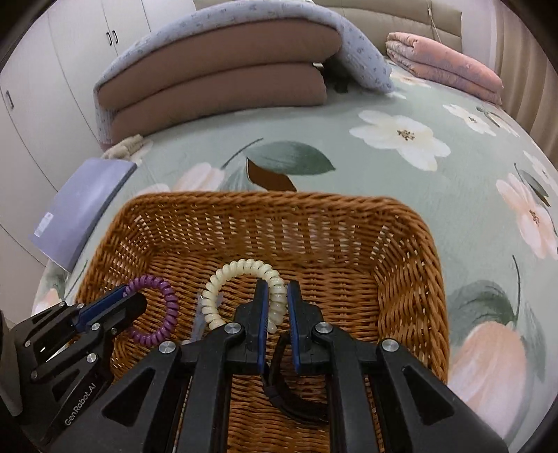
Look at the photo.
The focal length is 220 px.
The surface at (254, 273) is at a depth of 12.9 centimeters.
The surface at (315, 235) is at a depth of 16.5 centimeters.
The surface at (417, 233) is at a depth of 12.5 centimeters.
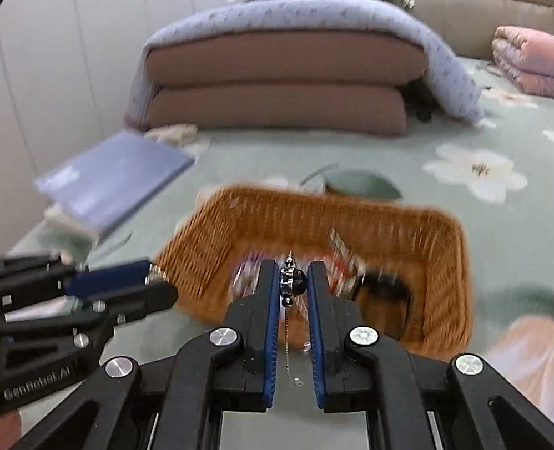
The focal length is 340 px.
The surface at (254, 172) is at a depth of 56.9 centimeters.
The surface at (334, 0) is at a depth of 56.0 centimeters.
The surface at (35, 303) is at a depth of 16.5 centimeters.
